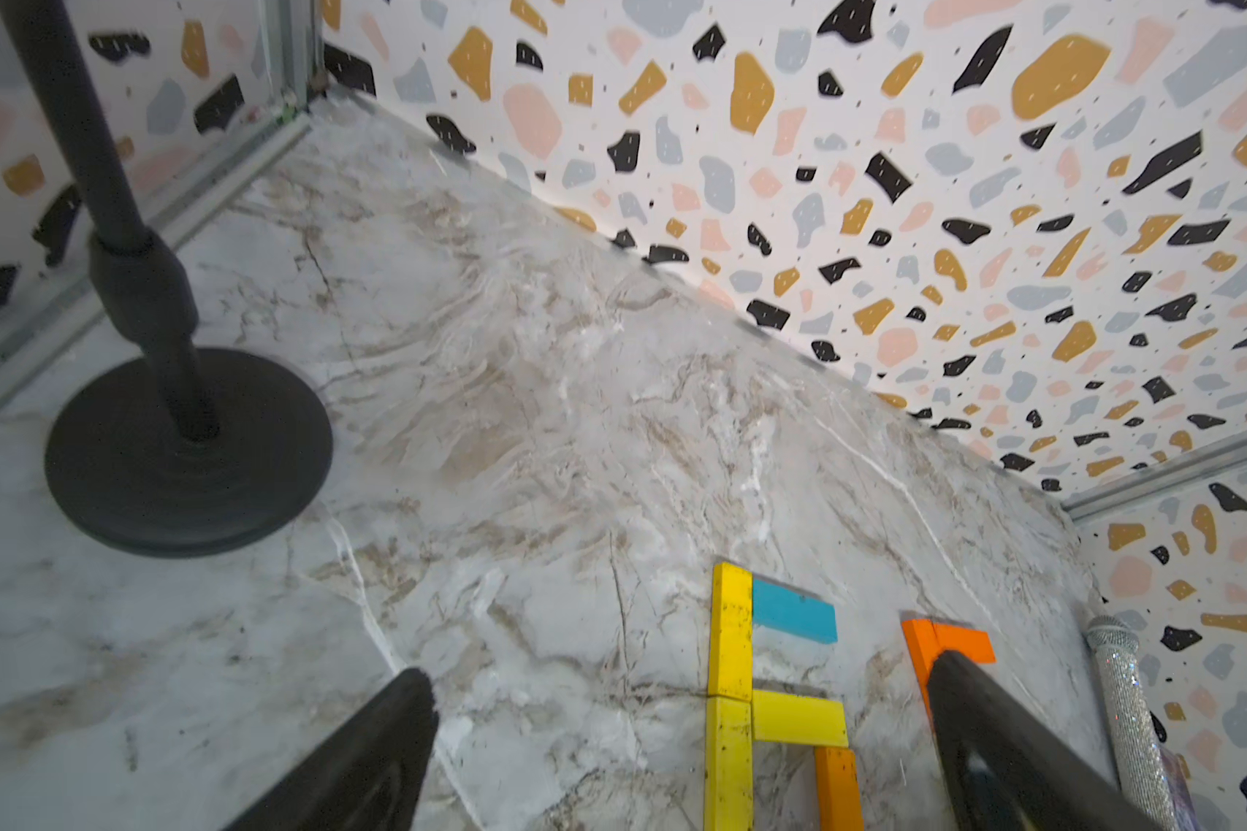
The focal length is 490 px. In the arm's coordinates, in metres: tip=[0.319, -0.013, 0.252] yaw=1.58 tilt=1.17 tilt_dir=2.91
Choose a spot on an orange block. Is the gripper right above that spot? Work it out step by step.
Orange block: pixel (839, 792)
Going straight down, the gripper lands at: (440, 762)
Offset right in the image ≈ 0.275 m
Offset up in the image ≈ -0.013 m
Image right, in the arm's axes = (cos(yaw), sin(yaw)) = (cos(1.58), sin(1.58)) = (-0.009, 1.000)
Image up, in the arm's axes = (-sin(yaw), cos(yaw)) = (-1.000, -0.009)
Move = offset right × image right + offset up × image up = 0.275 × (-0.009, 1.000) + (-0.013) × (-1.000, -0.009) = (0.011, 0.275) m
Target = tip + move = (0.319, -0.013) + (0.011, 0.275) = (0.330, 0.262) m
Length of the move = √(0.011² + 0.275²) = 0.275 m
Lined up (within 0.02 m)? 0.275 ≥ 0.02, so no
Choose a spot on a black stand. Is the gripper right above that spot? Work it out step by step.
Black stand: pixel (186, 458)
Going straight down, the gripper lands at: (440, 762)
Offset right in the image ≈ -0.158 m
Offset up in the image ≈ 0.117 m
Image right, in the arm's axes = (cos(yaw), sin(yaw)) = (cos(1.58), sin(1.58)) = (-0.009, 1.000)
Image up, in the arm's axes = (-sin(yaw), cos(yaw)) = (-1.000, -0.009)
Move = offset right × image right + offset up × image up = -0.158 × (-0.009, 1.000) + 0.117 × (-1.000, -0.009) = (-0.116, -0.159) m
Target = tip + move = (0.319, -0.013) + (-0.116, -0.159) = (0.203, -0.172) m
Length of the move = √((-0.116)² + (-0.159)²) = 0.197 m
Lined up (within 0.02 m)? 0.197 ≥ 0.02, so no
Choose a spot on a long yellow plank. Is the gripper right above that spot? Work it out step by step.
Long yellow plank: pixel (790, 719)
Going straight down, the gripper lands at: (440, 762)
Offset right in the image ≈ 0.235 m
Offset up in the image ≈ 0.028 m
Image right, in the arm's axes = (cos(yaw), sin(yaw)) = (cos(1.58), sin(1.58)) = (-0.009, 1.000)
Image up, in the arm's axes = (-sin(yaw), cos(yaw)) = (-1.000, -0.009)
Move = offset right × image right + offset up × image up = 0.235 × (-0.009, 1.000) + 0.028 × (-1.000, -0.009) = (-0.030, 0.235) m
Target = tip + move = (0.319, -0.013) + (-0.030, 0.235) = (0.289, 0.222) m
Length of the move = √((-0.030)² + 0.235²) = 0.237 m
Lined up (within 0.02 m)? 0.237 ≥ 0.02, so no
